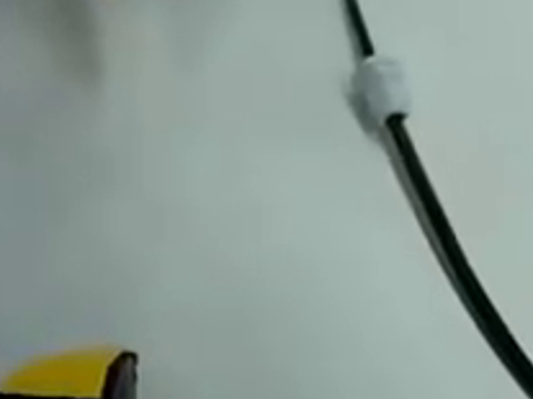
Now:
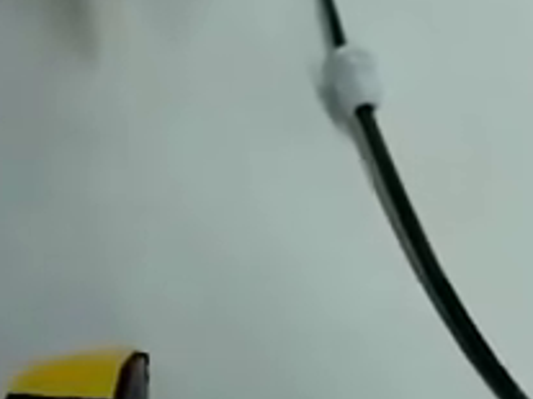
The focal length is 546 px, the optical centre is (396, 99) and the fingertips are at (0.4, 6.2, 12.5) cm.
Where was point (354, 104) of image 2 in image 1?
[384, 113]
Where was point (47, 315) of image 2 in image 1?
[62, 324]
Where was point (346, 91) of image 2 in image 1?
[376, 100]
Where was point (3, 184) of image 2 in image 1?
[23, 195]
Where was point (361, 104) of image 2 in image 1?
[391, 113]
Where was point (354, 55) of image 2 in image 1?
[382, 64]
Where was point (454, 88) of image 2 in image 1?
[481, 97]
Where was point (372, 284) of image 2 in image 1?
[397, 290]
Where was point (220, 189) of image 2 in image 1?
[248, 199]
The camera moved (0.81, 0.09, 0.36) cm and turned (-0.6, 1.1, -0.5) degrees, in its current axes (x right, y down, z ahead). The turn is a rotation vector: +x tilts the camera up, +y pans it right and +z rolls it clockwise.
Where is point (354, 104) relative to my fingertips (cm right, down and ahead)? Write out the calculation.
Same point in image 1: (384, 113)
Lens distortion: small
Without the rotation = (384, 113) rotated by (0.6, -1.1, 0.5) degrees = (373, 107)
Parallax in x = 373 − 354 = 19 px
Pixels from centre = 373 − 396 = -23 px
Depth = (focal length × move right − pixels from centre × move ahead) / parallax = (546 × 0.81 − (-23) × 0.36) / 19 = (442.26 − (-8.28)) / 19 = 450.54 / 19 = 23.7 cm
Right of the camera = (x − centre x) × depth / focal length = (354 − 396) × 23.7 / 546 = -1.8 cm
Down from the camera = (y − centre y) × depth / focal length = (104 − 99) × 23.7 / 546 = 0.2 cm
Offset = (right, down, depth) − fingertips = (-1.8, 0.2, 23.7) − (0.4, 6.2, 12.5) = (-2.2, -6.0, 11.2) cm
If I closed now, would that point be between the fingertips? no
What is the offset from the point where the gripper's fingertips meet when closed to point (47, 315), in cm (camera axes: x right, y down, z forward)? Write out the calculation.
Same point in image 1: (62, 324)
Lens distortion: too large to triangulate
Depth ≈ 15.8 cm
Right of the camera ≈ -12.7 cm
Down from the camera ≈ 7.9 cm
Offset = (right, down, depth) − fingertips = (-12.7, 7.9, 15.8) − (0.4, 6.2, 12.5) = (-13.1, 1.7, 3.3) cm
If I closed now, would that point be between the fingertips? no
